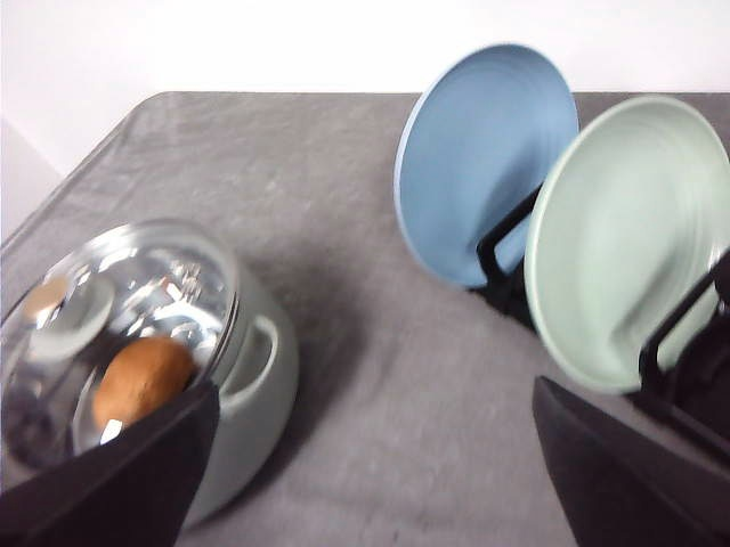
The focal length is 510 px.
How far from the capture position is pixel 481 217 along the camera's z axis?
0.48 metres

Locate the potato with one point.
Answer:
[142,380]

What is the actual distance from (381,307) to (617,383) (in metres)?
0.23

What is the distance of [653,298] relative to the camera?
1.317ft

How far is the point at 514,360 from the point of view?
0.45 metres

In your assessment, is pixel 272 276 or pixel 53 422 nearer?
pixel 53 422

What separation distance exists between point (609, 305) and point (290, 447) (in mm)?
292

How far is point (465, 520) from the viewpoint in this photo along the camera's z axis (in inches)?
15.02

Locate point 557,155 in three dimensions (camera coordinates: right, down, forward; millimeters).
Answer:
(170, -109, 483)

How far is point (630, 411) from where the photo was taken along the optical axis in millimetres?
395

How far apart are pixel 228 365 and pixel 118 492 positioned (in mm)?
303

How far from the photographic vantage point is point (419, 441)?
427 millimetres

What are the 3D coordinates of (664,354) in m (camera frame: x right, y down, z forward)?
(0.214, 0.062, 0.384)

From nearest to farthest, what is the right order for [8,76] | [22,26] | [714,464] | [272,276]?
[714,464] → [272,276] → [22,26] → [8,76]

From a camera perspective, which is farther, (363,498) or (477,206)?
(477,206)

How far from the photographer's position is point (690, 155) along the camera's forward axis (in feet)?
1.24

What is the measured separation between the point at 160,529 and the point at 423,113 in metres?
0.35

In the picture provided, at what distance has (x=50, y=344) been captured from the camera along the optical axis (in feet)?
1.25
